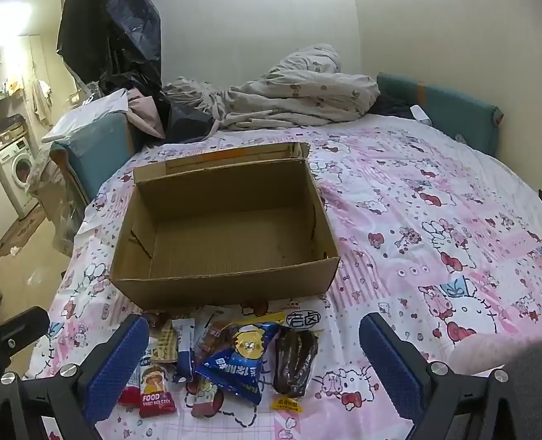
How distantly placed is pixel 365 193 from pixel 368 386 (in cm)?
40.1

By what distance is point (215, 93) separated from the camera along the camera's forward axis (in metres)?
1.339

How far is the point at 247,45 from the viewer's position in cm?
145.4

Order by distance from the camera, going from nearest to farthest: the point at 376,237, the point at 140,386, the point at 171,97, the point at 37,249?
1. the point at 140,386
2. the point at 376,237
3. the point at 171,97
4. the point at 37,249

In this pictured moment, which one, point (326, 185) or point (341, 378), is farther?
point (326, 185)

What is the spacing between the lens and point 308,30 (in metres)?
1.430

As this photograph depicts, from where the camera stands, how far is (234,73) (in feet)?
5.086

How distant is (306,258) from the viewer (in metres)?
0.388

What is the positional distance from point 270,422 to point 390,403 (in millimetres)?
129

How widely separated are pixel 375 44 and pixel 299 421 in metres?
2.006

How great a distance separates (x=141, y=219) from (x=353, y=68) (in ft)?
6.211

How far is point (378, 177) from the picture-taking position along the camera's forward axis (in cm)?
59.5

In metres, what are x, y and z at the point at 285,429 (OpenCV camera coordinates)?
(0.018, 0.206, 0.191)

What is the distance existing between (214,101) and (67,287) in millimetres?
1188

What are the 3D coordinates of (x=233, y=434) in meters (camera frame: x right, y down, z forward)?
(-0.034, 0.213, 0.187)

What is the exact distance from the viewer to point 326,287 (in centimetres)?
33.3

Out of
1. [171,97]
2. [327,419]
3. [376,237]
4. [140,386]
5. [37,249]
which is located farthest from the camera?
[37,249]

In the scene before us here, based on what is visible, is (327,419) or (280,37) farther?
(280,37)

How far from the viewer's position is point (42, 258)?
116.7 centimetres

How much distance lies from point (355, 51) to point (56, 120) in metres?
3.352

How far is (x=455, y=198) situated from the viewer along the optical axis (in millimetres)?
498

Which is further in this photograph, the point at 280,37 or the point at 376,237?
the point at 280,37

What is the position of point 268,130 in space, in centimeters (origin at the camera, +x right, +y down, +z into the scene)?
(-0.7, -37.0, 101.4)
